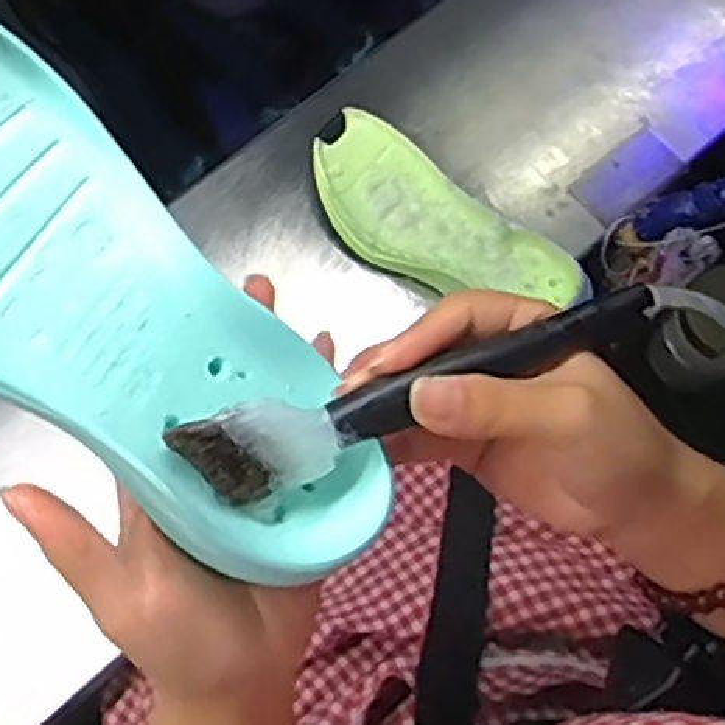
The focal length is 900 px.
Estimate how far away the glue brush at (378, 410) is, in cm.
30.1
